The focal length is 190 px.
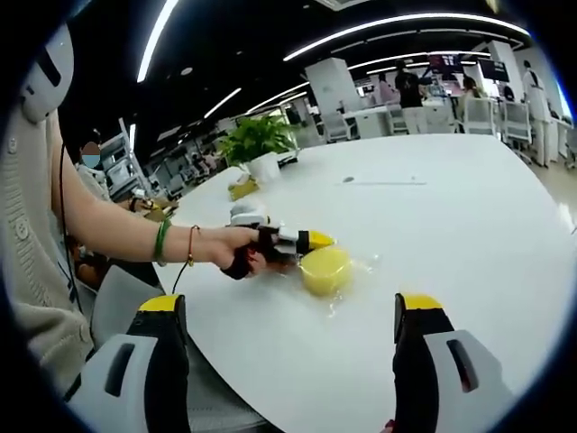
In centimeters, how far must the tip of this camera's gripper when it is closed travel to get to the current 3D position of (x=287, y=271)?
21.9

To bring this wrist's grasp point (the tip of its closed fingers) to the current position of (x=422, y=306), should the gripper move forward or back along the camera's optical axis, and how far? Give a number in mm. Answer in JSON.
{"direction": "back", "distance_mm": 59}

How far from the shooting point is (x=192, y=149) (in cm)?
489.7

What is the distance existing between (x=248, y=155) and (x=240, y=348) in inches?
30.35

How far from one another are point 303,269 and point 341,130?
347.7 centimetres

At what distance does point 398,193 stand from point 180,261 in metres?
0.488

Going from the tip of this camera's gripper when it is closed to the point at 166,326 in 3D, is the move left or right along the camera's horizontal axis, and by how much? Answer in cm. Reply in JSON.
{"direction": "left", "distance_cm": 7.1}

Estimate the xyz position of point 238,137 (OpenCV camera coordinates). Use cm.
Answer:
(-23.1, -34.2, 78.8)

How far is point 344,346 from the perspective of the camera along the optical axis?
182 mm

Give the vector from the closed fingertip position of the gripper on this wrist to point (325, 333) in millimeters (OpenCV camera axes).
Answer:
(35, 101, 82)

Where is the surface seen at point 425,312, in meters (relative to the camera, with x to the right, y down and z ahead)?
(0.063, 0.046, 0.063)

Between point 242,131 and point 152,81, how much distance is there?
11.049 ft

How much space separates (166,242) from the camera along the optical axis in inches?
9.74

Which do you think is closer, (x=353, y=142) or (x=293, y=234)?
(x=293, y=234)

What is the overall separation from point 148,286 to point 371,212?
23.24 inches

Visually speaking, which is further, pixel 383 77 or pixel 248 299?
pixel 383 77

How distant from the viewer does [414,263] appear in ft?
0.791

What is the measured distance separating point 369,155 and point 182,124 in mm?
5740

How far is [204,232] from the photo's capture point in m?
0.283

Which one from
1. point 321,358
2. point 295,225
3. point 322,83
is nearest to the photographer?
point 321,358

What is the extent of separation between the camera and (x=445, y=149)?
0.530 m

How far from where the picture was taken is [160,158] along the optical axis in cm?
459.0

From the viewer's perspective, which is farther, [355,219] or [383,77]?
[383,77]

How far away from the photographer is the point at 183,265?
0.496 metres

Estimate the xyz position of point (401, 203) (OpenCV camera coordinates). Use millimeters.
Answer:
(255, -23, 381)

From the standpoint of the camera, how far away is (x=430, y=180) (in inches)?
15.89

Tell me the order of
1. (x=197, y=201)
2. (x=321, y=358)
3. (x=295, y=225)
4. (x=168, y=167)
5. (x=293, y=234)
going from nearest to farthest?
(x=321, y=358), (x=293, y=234), (x=295, y=225), (x=197, y=201), (x=168, y=167)
